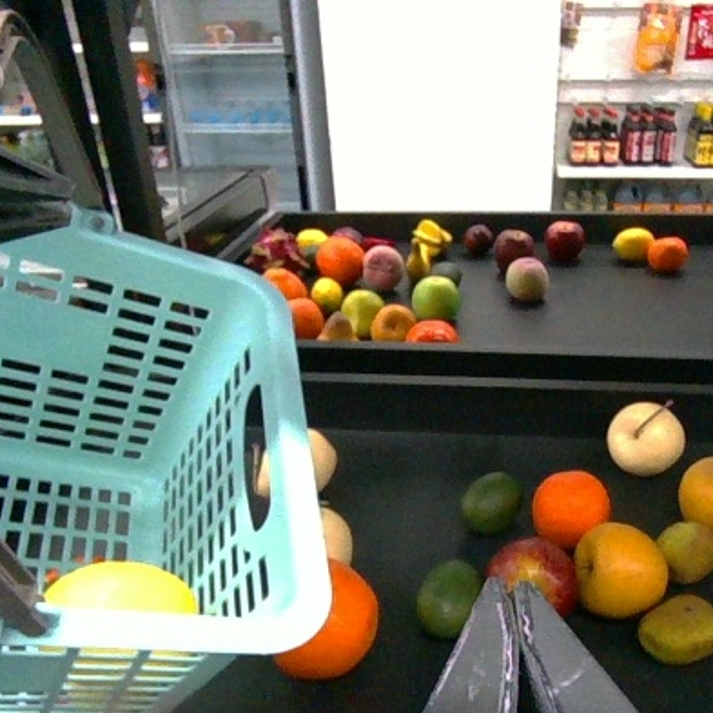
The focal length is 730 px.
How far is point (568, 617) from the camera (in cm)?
67.1
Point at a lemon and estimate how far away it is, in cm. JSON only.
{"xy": [684, 630], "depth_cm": 60.7}
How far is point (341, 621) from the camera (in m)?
0.582
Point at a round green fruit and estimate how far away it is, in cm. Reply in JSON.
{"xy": [450, 588], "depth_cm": 65.1}
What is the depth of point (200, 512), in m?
0.493
